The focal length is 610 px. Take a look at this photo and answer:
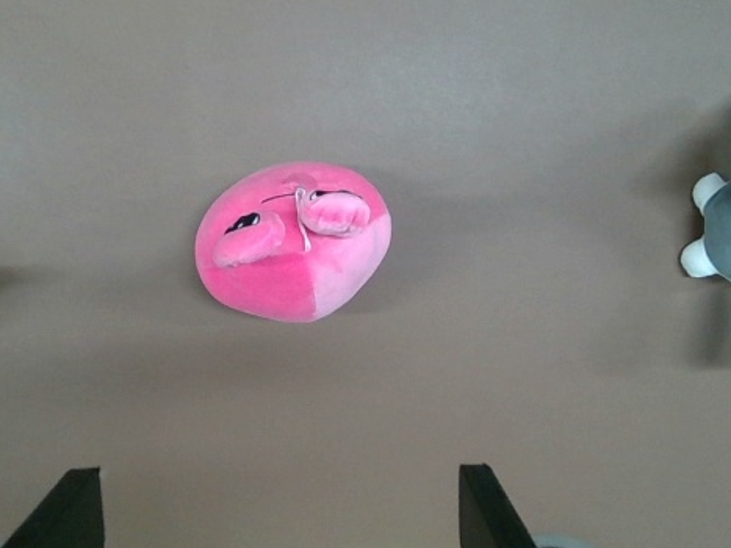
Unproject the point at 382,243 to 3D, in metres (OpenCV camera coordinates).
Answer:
(0.016, -0.031, 0.616)

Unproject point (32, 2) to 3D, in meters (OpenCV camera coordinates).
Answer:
(-0.345, -0.281, 0.590)

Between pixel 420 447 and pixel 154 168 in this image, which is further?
pixel 420 447

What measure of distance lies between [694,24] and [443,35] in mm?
256

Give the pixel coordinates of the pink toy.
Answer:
(295, 240)

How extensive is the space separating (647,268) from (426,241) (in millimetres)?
241

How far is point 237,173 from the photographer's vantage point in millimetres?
635

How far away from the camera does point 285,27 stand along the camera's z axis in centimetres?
61.1

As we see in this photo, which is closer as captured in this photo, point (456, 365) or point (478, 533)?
point (478, 533)

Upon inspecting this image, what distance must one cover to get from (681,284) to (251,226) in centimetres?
46.8

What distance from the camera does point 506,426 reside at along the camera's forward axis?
0.699 meters

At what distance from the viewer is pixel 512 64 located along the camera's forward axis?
630 mm

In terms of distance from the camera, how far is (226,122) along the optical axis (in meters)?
0.625

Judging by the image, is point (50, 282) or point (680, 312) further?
point (680, 312)

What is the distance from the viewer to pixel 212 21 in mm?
605

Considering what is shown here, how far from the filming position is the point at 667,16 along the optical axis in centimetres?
62.9

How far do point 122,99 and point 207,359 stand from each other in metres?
0.295

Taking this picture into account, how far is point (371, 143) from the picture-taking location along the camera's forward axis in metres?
0.637
